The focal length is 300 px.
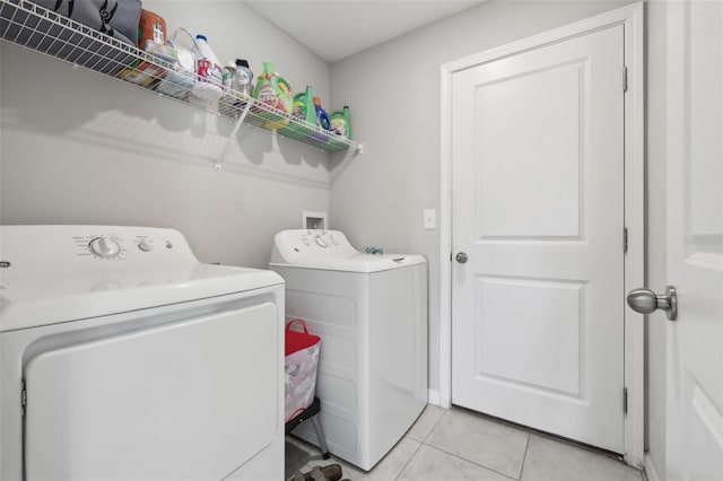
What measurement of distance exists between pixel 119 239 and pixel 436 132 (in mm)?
1744

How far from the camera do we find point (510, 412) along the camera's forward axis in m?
1.73

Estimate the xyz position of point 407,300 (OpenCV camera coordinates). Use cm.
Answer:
(25, 33, 167)

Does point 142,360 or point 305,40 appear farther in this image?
point 305,40

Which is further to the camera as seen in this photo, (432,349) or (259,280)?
(432,349)

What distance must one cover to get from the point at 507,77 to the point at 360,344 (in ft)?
5.46

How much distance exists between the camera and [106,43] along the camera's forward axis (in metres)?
1.03

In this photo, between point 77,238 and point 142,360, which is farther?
point 77,238

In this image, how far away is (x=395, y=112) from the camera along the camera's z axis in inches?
83.0

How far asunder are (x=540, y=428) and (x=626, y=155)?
57.5 inches

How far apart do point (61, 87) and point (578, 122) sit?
227cm

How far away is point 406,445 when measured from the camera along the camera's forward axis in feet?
5.16

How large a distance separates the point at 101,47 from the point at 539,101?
1.96 m

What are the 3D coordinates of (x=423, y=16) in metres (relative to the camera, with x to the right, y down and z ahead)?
(0.39, -1.41, 1.91)

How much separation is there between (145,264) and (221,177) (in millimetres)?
694

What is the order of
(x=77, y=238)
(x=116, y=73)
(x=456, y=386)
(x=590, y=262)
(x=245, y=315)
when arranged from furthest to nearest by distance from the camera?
(x=456, y=386) → (x=590, y=262) → (x=116, y=73) → (x=77, y=238) → (x=245, y=315)

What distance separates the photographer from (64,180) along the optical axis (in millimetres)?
1165

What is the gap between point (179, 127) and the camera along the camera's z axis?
1.50m

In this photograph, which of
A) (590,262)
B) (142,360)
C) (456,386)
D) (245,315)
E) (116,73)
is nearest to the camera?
(142,360)

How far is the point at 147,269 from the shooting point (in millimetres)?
1111

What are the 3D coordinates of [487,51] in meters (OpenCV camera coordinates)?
(0.74, -1.11, 1.78)

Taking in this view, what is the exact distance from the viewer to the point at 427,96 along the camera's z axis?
1.98m

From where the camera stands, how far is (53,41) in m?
1.04
